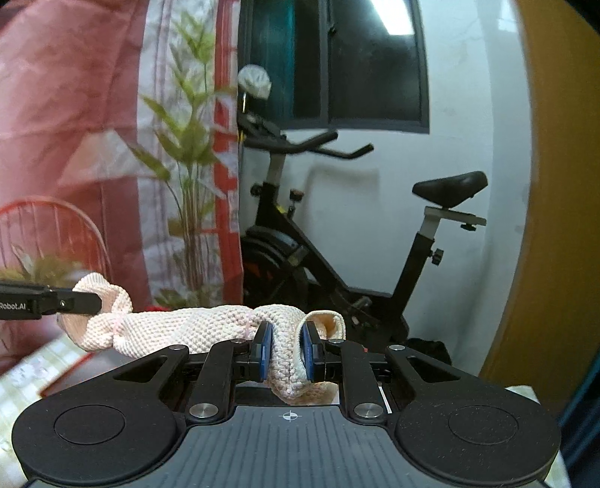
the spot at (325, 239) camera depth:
125.5 cm
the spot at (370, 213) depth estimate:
112.4 cm
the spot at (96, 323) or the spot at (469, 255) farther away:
the spot at (469, 255)
